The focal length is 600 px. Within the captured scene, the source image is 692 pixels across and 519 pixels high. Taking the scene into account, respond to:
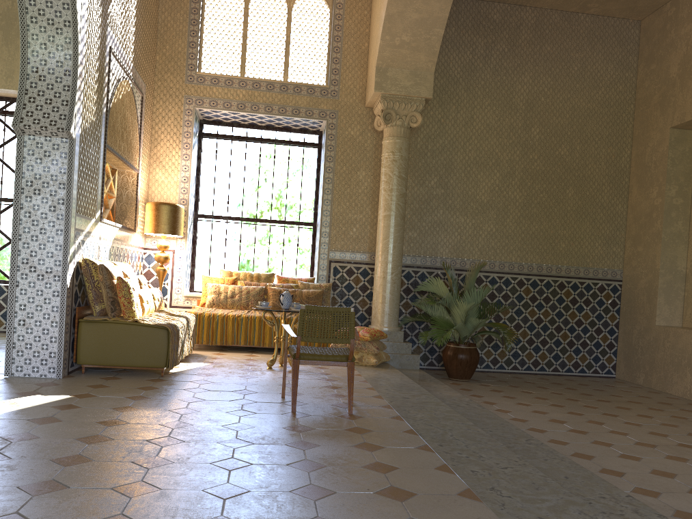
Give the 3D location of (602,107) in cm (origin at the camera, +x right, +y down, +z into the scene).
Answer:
(594, -350, 1421)

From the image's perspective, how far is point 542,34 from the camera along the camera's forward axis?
14.1m

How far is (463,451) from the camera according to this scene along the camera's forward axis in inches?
217

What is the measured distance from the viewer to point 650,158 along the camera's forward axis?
13.5 meters

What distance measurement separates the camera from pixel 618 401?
1095 centimetres

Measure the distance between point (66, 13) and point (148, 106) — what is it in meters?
4.73

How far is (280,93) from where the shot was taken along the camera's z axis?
1324 cm

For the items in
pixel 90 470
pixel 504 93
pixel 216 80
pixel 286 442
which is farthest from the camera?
pixel 504 93

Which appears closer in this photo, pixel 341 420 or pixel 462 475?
pixel 462 475

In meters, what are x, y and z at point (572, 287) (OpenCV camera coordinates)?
(5.24, 0.66, 14.00)

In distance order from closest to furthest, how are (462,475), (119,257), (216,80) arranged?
(462,475)
(119,257)
(216,80)

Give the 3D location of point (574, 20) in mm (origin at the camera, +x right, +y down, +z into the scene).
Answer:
(5240, -5470, 14182)

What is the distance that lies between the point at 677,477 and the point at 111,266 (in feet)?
25.4

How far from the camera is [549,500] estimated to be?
14.2 feet

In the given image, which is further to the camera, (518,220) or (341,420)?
(518,220)

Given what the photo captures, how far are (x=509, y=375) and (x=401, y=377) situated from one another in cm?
466

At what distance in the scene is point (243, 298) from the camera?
12.2 meters

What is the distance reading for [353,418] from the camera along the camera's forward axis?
6.54m

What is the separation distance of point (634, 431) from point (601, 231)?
672cm

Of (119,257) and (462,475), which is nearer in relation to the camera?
(462,475)

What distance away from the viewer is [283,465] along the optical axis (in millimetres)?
4730

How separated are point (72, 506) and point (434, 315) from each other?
944 centimetres

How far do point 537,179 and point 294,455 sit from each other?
1075 centimetres
